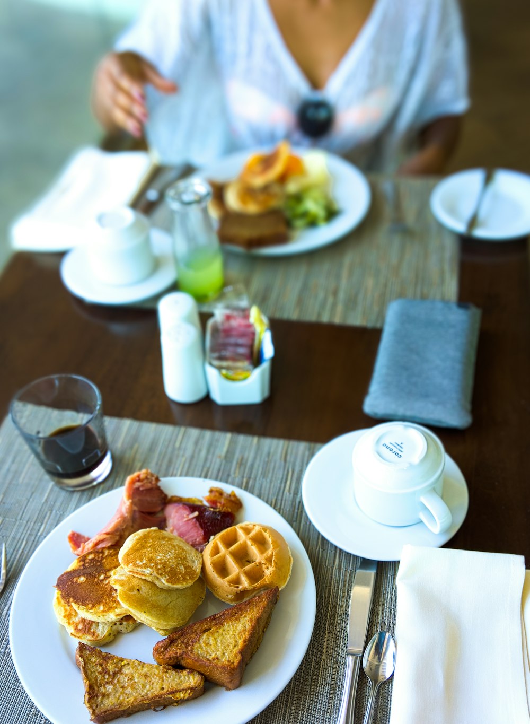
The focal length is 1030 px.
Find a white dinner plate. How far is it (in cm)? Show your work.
Location: (309, 237)
Opposite edges: (201, 174), (367, 210)
Apparent size = √((367 - 201)² + (210 - 174)²) = 170 px
Actual size ≈ 25.0 cm
Distance from the camera = focal length · actual size / apparent size = 1030 · 25.0 / 170 = 151.5 cm
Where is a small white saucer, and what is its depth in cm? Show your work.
Location: (353, 521)
Opposite edges: (301, 488), (458, 529)
Apparent size = √((458 - 301)² + (529 - 488)²) = 162 px
Actual size ≈ 17.4 cm
Distance from the camera = focal length · actual size / apparent size = 1030 · 17.4 / 162 = 110.6 cm
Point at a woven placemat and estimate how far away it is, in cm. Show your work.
Location: (355, 265)
Opposite edges: (228, 282), (456, 245)
Apparent size = √((456 - 228)² + (282 - 245)²) = 231 px
Actual size ≈ 31.8 cm
Distance from the camera = focal length · actual size / apparent size = 1030 · 31.8 / 231 = 141.8 cm
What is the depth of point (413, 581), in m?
1.03
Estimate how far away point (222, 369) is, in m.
1.21
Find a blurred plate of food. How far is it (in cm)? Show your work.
Location: (285, 199)
Opposite edges: (211, 202), (370, 198)
Apparent size = √((370 - 211)² + (202 - 198)²) = 159 px
Actual size ≈ 22.9 cm
Distance from the camera = focal length · actual size / apparent size = 1030 · 22.9 / 159 = 148.3 cm
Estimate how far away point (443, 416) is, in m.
1.18
